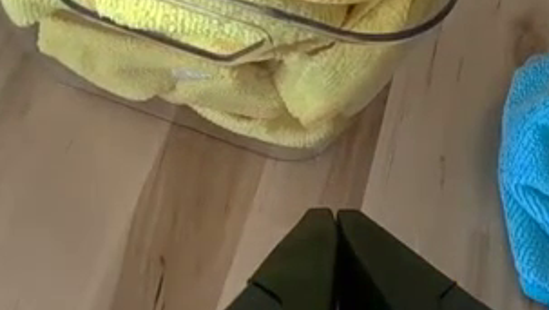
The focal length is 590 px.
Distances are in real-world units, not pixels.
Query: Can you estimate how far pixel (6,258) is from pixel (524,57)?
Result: 24.7 cm
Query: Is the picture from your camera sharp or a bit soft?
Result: A bit soft
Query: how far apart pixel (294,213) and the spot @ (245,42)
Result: 8.8 cm
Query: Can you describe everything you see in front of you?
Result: A clear container filled with textured yellow cloths sits at the top of the view on a wood-grain surface. A bright blue textured cloth is partly visible at the right edge. The dark tips of my gripper come in from the bottom, close together and holding nothing visible.
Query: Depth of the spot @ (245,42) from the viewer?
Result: 17.1 cm
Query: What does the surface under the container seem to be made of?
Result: Light brown wood
